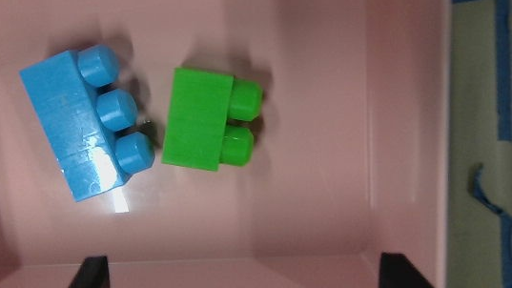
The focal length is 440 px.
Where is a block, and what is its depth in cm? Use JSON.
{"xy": [80, 118], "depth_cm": 29.5}
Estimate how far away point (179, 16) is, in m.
0.315
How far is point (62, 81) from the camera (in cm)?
29.2
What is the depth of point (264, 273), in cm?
31.7
